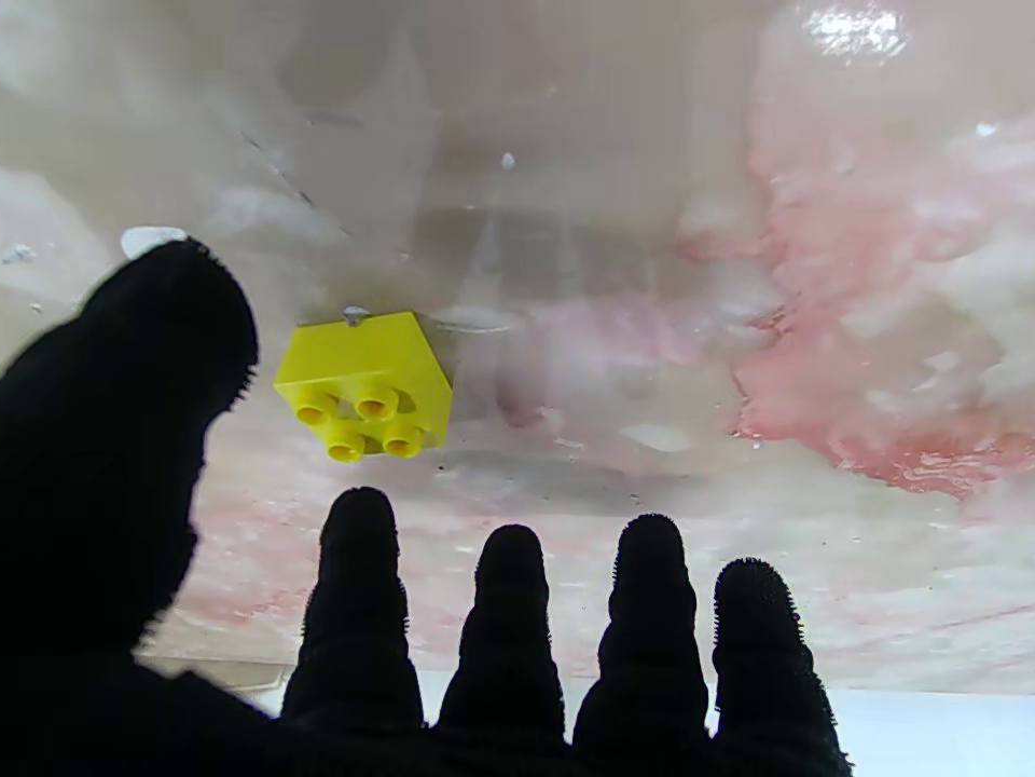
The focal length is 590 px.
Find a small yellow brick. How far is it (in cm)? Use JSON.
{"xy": [366, 383], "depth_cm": 13.9}
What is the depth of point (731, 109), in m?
0.103
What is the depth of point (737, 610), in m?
0.136
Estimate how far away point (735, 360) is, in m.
0.153
